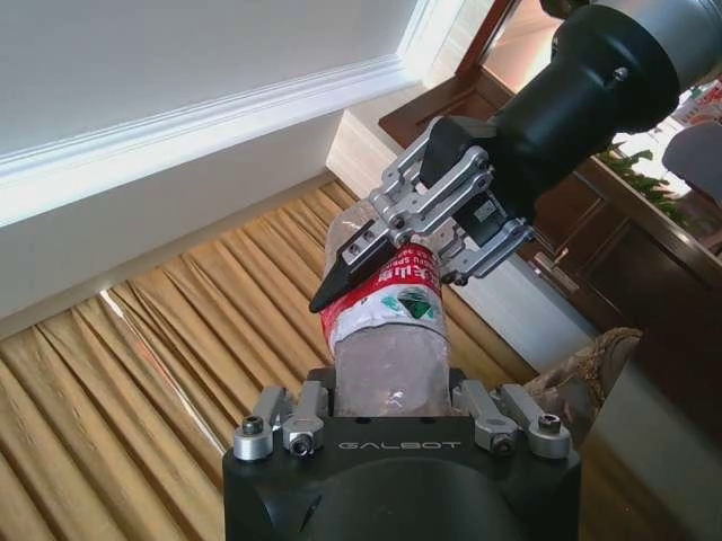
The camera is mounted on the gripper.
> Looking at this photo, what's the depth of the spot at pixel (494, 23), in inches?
roughly 96.0 inches
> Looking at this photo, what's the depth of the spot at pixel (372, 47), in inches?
roughly 102.8 inches
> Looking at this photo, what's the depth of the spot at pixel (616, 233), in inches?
roughly 86.1 inches
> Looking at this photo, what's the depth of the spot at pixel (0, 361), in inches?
roughly 76.0 inches
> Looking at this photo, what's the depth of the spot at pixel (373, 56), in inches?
roughly 106.3 inches
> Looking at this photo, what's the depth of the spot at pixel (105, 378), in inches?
roughly 79.8 inches
